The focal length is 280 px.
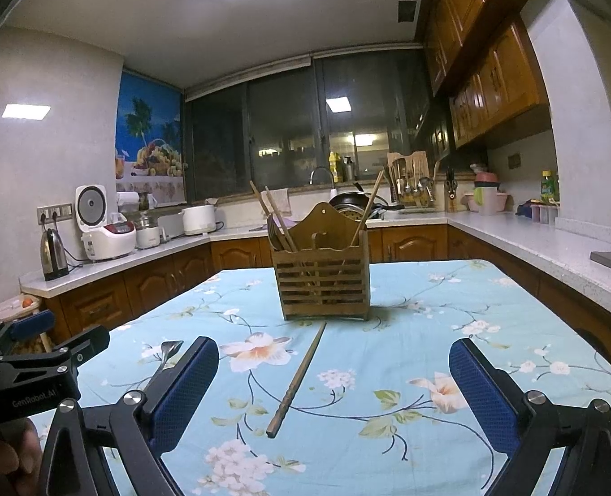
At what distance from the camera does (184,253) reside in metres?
1.49

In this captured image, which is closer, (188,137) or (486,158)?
(486,158)

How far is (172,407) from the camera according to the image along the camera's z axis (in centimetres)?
6.8

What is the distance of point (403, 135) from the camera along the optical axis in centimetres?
192.9

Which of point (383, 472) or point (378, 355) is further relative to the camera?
point (378, 355)

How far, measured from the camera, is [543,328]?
0.26 m

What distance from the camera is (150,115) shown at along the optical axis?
1940mm

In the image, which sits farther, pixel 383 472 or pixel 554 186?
pixel 554 186

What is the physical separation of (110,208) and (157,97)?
1215mm

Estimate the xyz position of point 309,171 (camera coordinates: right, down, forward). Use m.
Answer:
(0.026, -0.615, 2.179)

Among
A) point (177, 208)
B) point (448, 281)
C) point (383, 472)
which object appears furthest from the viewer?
point (177, 208)

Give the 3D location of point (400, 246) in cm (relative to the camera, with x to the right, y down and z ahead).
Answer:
(50.0, -1.1, 140.1)

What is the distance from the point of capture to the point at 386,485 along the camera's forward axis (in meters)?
0.13

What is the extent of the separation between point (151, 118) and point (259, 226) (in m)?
1.43

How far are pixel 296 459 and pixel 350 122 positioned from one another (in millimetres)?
2234

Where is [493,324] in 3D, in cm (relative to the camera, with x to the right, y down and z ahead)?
(26.0, 10.6, 31.1)

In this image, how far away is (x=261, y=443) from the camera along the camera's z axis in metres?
0.19

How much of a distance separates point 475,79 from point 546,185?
0.70 meters

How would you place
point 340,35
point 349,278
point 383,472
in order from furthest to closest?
1. point 340,35
2. point 349,278
3. point 383,472

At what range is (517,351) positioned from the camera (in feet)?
0.77

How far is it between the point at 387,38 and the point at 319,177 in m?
1.35

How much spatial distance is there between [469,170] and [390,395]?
2.07 meters

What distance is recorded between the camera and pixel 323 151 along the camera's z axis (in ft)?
6.97
